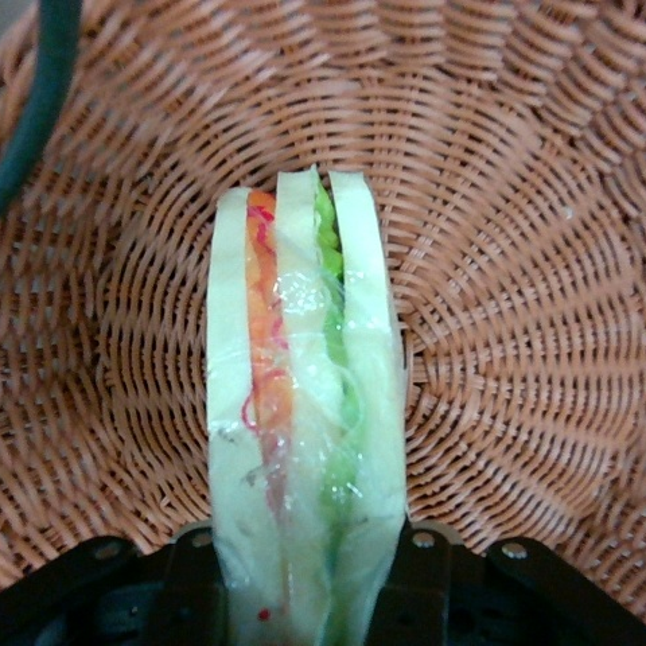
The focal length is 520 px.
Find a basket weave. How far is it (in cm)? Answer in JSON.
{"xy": [552, 338], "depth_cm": 19.6}
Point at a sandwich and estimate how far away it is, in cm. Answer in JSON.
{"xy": [299, 404], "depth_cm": 11.5}
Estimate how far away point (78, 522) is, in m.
0.19
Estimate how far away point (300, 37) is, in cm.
17.2
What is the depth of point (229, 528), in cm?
10.8
